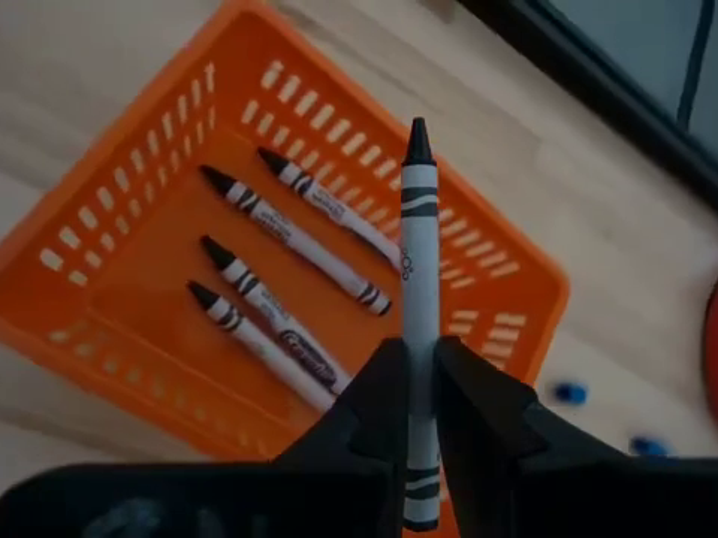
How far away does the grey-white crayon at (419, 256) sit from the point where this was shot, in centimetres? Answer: 9.9 cm
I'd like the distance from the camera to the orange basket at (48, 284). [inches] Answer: 5.4 in
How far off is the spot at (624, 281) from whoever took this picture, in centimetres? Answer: 27.7 cm
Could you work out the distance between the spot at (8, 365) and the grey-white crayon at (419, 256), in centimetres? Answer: 14.0 cm
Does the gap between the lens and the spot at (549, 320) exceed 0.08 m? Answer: yes
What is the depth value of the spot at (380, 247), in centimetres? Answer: 20.3 cm
